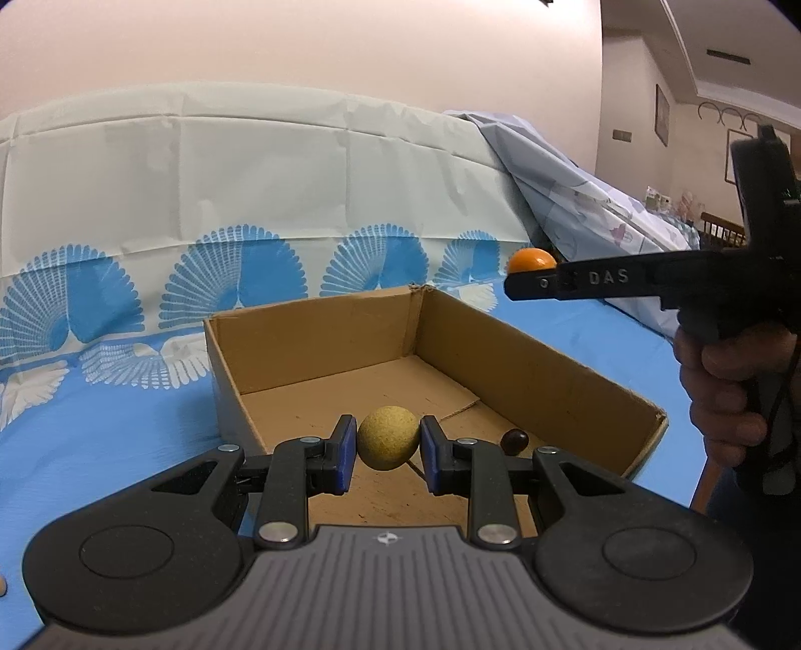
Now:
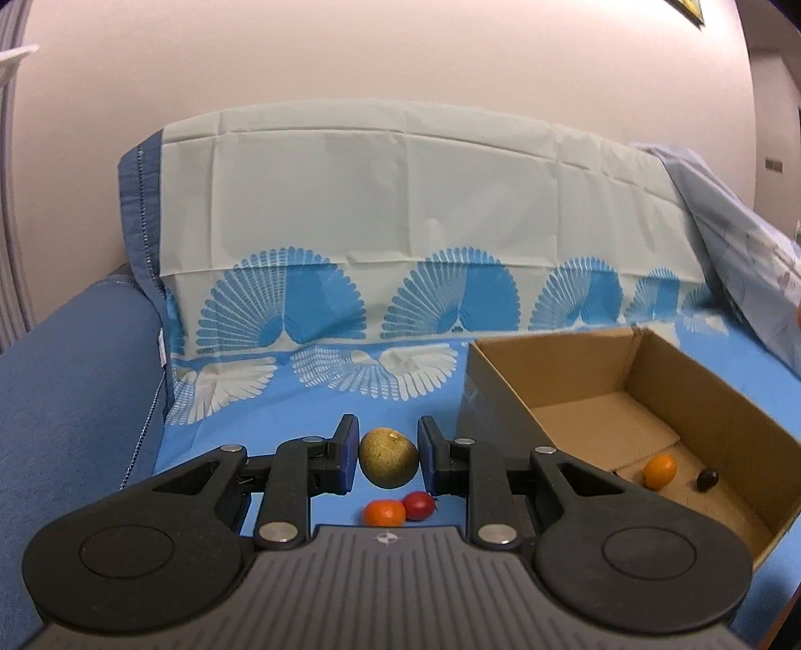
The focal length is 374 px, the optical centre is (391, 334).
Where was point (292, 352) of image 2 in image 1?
[80, 353]
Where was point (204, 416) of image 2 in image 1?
[6, 425]
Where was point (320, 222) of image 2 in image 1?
[94, 216]
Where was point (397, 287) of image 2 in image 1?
[169, 273]
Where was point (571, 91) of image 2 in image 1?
[380, 62]
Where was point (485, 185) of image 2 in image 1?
[262, 160]
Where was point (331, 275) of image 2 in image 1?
[107, 269]
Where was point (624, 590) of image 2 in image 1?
on the gripper
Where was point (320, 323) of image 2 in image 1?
[101, 320]
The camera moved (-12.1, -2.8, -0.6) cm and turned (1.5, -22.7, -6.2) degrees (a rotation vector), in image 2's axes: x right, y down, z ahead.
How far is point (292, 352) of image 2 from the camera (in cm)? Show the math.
Match in image 1: (80, 353)
Lens distortion: too large to triangulate
Estimated depth: about 58.3 cm
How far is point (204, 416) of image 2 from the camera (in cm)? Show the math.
Match in image 1: (6, 425)
Lens distortion: too large to triangulate
Estimated depth: about 45.3 cm
